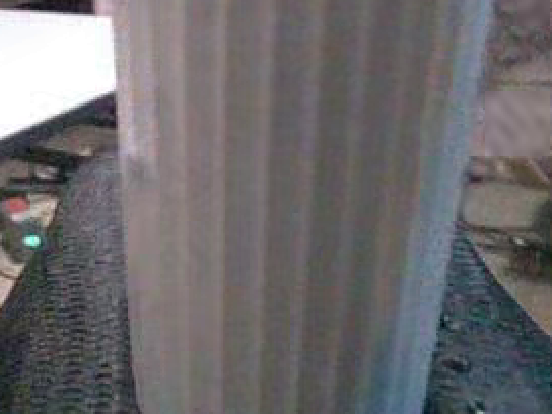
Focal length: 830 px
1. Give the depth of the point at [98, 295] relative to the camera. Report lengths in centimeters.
6.5 centimeters
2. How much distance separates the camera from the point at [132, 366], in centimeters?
6.1 centimeters
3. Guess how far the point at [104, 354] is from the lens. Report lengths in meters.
0.062 meters
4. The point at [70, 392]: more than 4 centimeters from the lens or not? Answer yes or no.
yes
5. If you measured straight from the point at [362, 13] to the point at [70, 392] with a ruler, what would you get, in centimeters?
3.4 centimeters
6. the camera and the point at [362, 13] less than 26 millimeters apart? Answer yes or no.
no
